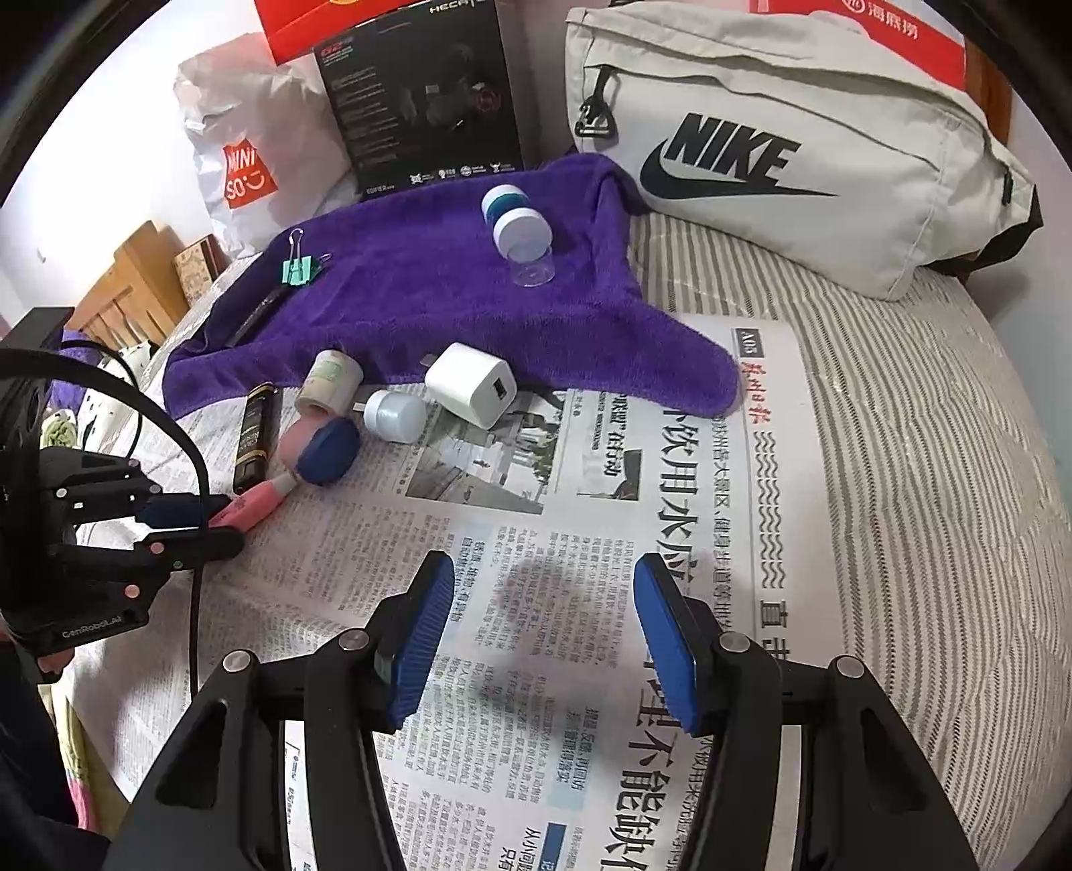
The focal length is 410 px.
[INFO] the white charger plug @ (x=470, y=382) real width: 39 millimetres
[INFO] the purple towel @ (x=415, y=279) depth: 261 millimetres
